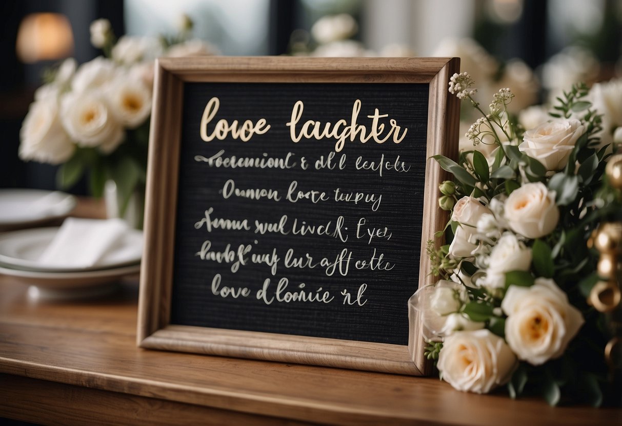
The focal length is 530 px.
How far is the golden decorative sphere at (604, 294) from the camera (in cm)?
56.8
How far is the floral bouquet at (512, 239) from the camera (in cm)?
62.6
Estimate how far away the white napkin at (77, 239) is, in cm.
111.8
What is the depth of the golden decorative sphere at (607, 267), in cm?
56.2
